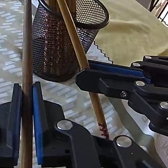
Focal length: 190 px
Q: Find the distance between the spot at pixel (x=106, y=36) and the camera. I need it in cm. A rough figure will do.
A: 37 cm.
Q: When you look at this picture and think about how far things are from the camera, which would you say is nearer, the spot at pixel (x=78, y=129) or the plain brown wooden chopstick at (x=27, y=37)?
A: The spot at pixel (x=78, y=129).
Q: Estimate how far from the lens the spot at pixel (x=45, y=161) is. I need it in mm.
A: 75 mm.
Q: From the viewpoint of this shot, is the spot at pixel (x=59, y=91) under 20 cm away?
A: No.
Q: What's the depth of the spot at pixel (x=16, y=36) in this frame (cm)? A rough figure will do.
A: 27 cm.
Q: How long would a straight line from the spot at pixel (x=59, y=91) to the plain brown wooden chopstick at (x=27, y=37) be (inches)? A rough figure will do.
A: 4 in.
